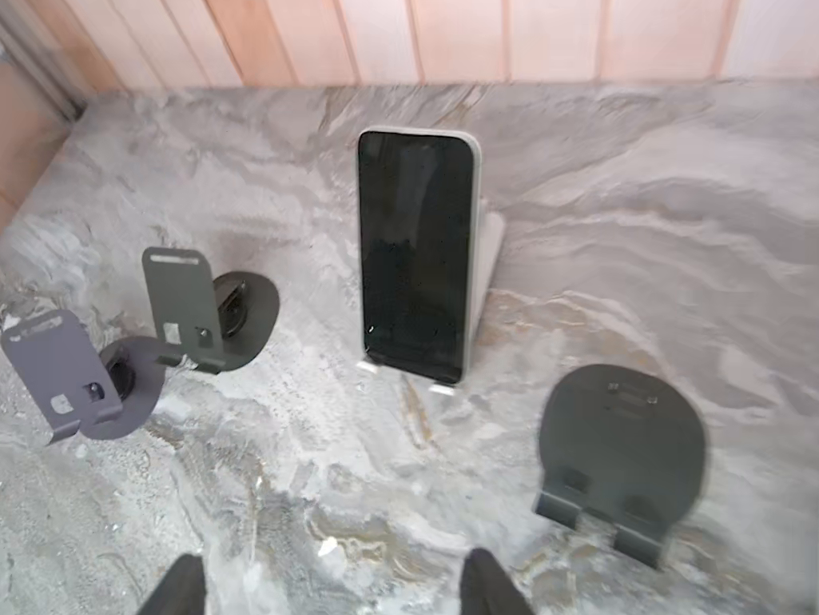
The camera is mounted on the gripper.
Operator: Estimate how much forward motion is left before the fingertips come level with the white phone stand @ x=493, y=257. (in millimeters)
Robot: Ignoring sideways offset, the white phone stand @ x=493, y=257 is ahead of the fingertips along the tool axis by 279 mm.
Operator: In which lateral direction, left or right, does the white phone stand @ x=493, y=257 sit relative to the gripper?
Robot: Horizontally, the white phone stand @ x=493, y=257 is offset from the gripper to the right.
